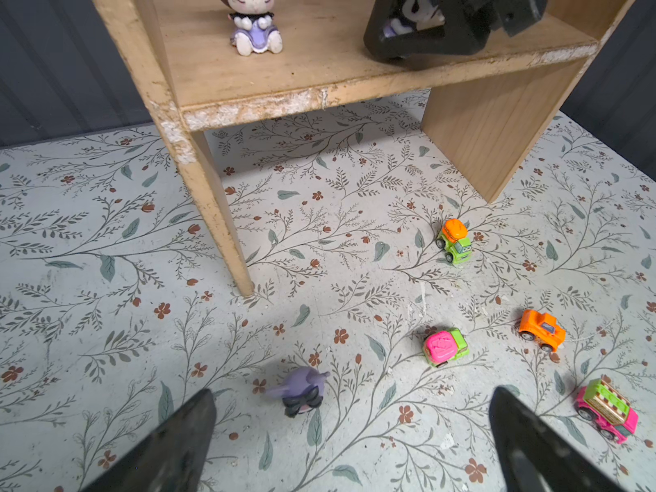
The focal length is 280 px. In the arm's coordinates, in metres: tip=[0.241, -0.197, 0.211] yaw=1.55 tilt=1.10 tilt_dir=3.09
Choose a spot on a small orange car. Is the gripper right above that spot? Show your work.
Small orange car: pixel (541, 326)
Going straight down, the gripper lands at: (332, 443)
Offset right in the picture ≈ 0.230 m
Offset up in the picture ≈ 0.101 m
Picture right, in the arm's axes = (cos(yaw), sin(yaw)) = (cos(1.55), sin(1.55)) = (0.021, 1.000)
Picture up, in the arm's axes = (-sin(yaw), cos(yaw)) = (-1.000, 0.021)
Move = offset right * picture right + offset up * picture up = 0.230 * (0.021, 1.000) + 0.101 * (-1.000, 0.021) = (-0.096, 0.232) m
Goal = tip + move = (0.241, -0.197) + (-0.096, 0.232) = (0.145, 0.035) m
Distance to move = sqrt((-0.096)^2 + 0.232^2) = 0.251 m
Lined up (within 0.02 m)? 0.251 >= 0.02, so no
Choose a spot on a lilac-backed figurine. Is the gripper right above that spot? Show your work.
Lilac-backed figurine: pixel (300, 390)
Going straight down, the gripper lands at: (332, 443)
Offset right in the picture ≈ -0.029 m
Offset up in the picture ≈ 0.032 m
Picture right, in the arm's axes = (cos(yaw), sin(yaw)) = (cos(1.55), sin(1.55)) = (0.021, 1.000)
Picture up, in the arm's axes = (-sin(yaw), cos(yaw)) = (-1.000, 0.021)
Move = offset right * picture right + offset up * picture up = -0.029 * (0.021, 1.000) + 0.032 * (-1.000, 0.021) = (-0.033, -0.028) m
Goal = tip + move = (0.241, -0.197) + (-0.033, -0.028) = (0.208, -0.225) m
Distance to move = sqrt((-0.033)^2 + (-0.028)^2) = 0.043 m
Lined up (within 0.02 m)? 0.043 >= 0.02, so no
